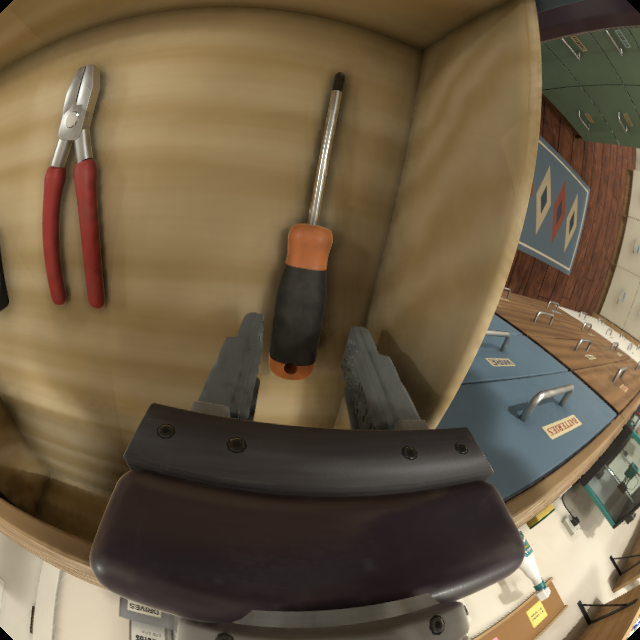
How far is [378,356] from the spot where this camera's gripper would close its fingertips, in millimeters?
48

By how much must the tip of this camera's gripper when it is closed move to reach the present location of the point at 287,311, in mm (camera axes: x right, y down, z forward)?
(-10, -17, 2)

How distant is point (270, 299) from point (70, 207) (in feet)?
0.544

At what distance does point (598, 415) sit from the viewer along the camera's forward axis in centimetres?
24.0

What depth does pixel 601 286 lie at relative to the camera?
135.6 cm

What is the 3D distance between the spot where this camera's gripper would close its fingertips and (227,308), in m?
0.062

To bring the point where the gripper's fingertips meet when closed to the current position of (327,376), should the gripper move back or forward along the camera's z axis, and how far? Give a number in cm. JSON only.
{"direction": "forward", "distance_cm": 6.5}

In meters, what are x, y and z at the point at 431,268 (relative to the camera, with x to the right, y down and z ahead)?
(0.056, -0.026, 0.125)

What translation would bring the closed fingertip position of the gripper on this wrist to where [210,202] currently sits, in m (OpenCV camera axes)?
(-0.057, -0.083, -0.011)

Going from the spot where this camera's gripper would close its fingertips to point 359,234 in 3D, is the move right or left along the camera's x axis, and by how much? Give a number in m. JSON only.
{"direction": "right", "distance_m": 0.035}

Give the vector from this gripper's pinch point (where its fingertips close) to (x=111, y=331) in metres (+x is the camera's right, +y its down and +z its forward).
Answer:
(-0.152, -0.003, 0.010)

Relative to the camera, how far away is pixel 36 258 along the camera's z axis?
0.393ft

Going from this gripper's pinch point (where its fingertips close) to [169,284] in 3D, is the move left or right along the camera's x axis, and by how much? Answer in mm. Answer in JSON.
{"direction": "left", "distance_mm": 92}

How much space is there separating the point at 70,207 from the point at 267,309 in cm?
16.7

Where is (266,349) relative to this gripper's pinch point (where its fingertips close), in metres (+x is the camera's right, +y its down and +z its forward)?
(-0.031, 0.010, 0.042)

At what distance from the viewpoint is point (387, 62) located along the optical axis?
11.4 centimetres

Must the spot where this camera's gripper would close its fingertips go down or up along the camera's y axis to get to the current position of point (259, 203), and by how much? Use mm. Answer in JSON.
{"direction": "up", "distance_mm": 83}

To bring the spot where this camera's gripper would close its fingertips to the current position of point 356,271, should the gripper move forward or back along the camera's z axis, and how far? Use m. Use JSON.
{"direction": "forward", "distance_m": 0.028}

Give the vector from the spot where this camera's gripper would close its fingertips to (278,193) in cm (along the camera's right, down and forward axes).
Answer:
(-1.6, -8.9, -0.5)

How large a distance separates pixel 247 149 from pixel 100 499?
488 millimetres
